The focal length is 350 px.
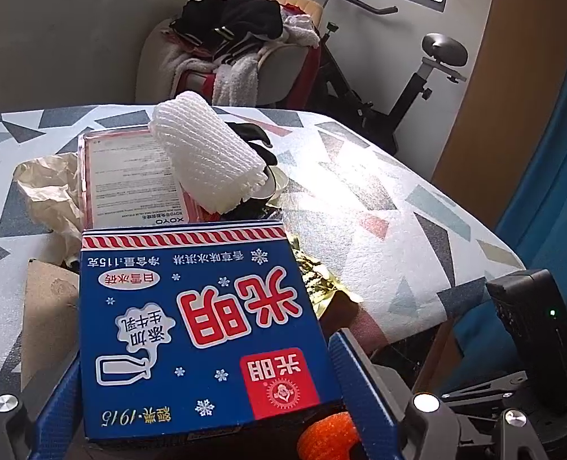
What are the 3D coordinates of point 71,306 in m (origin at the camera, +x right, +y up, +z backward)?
(-0.079, -0.029, -0.112)

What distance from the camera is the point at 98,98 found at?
46.27 inches

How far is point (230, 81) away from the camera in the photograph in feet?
3.423

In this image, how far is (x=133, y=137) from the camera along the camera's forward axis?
0.337 m

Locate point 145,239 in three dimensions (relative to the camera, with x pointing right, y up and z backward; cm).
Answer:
(-5.0, -0.3, -12.0)

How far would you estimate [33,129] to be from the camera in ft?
1.479

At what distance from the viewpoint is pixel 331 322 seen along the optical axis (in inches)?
11.64

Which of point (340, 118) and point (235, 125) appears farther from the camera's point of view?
point (340, 118)

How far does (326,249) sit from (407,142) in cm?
138.5

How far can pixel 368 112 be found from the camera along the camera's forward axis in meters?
1.343

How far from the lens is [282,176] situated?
464 mm

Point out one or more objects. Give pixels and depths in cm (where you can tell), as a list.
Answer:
- blue ice cream box (200,328): 10.6 cm
- net (341,458)

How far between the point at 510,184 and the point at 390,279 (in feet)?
2.841

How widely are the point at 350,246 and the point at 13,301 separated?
0.345m

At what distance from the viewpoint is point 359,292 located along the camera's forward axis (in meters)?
0.334

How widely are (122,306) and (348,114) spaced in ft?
4.880

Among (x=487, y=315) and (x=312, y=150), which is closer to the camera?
(x=312, y=150)

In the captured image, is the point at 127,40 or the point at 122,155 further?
the point at 127,40
